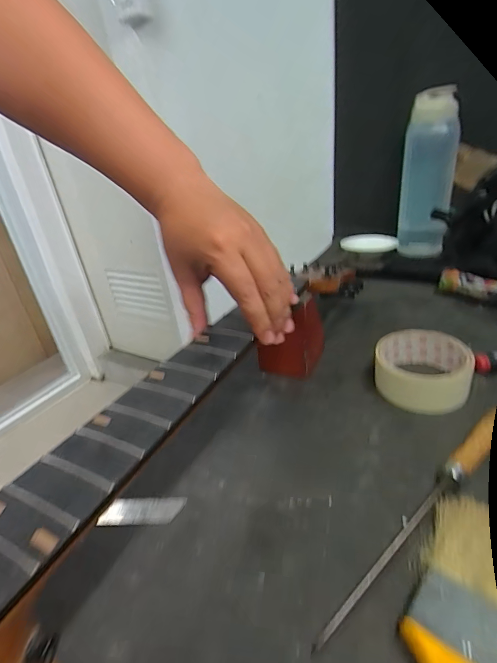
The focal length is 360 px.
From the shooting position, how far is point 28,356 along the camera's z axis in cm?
201.7

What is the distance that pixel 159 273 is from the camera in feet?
4.462

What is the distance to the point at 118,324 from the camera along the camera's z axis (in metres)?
1.587

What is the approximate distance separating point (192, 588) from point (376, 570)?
0.118 metres

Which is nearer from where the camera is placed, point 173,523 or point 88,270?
point 173,523

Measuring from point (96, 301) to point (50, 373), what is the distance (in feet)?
2.439

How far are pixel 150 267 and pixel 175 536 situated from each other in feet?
3.951

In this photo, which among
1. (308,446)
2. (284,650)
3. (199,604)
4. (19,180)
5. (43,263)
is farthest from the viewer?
(43,263)

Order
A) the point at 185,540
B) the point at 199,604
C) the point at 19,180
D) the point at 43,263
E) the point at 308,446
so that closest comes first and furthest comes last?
the point at 199,604, the point at 185,540, the point at 308,446, the point at 19,180, the point at 43,263

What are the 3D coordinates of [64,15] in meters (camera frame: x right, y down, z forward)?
(-0.136, -0.232, 0.268)

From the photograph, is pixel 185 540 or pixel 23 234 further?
pixel 23 234

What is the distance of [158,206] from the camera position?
30.0cm

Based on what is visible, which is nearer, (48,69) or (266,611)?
(266,611)

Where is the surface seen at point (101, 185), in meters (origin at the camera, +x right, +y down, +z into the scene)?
(-0.527, -0.523, 1.308)

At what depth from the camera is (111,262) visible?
146.4 centimetres

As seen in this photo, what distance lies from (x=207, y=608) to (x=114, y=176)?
321 mm

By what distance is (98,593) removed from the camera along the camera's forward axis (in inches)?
9.47

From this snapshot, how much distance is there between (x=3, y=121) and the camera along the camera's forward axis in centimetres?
129.6

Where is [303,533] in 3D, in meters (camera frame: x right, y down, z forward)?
(0.040, 0.145, 0.262)

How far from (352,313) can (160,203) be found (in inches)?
13.02

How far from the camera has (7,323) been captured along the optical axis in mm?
1946

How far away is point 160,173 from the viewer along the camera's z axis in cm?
28.4

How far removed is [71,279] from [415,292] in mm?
1445
